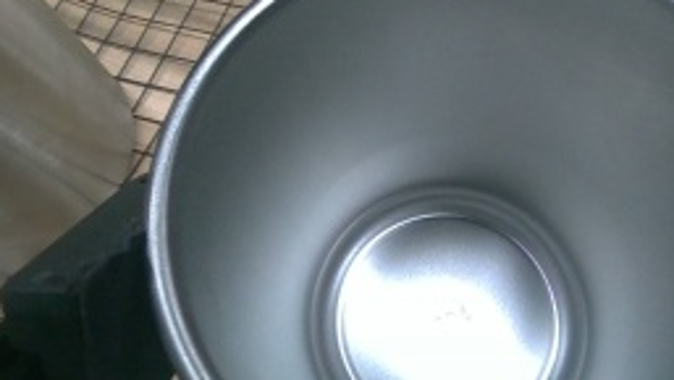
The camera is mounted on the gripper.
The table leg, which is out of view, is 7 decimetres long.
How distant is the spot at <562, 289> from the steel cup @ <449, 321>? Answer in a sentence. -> The straight-line distance between the steel cup @ <449, 321> and the spot at <562, 289> is 2.2 cm.
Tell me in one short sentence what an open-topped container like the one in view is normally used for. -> It is normally used for holding things.
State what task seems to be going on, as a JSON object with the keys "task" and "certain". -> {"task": "looking down into an empty metal container, perhaps to pick it up or put something in it", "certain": false}
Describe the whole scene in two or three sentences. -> The view looks down into a round, shiny grey metal container with a bright circular base. To its left are a dark, angular object and a pale, smooth surface. Behind them is a tan surface with a grid of dark lines.
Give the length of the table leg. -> 7 decimetres
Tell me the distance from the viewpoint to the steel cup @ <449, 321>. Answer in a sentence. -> Looking through the camera, the steel cup @ <449, 321> is about 10.9 cm away.
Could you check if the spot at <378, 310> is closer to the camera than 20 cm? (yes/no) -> Yes.
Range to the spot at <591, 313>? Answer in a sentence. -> The range from the camera to the spot at <591, 313> is 9.8 cm.
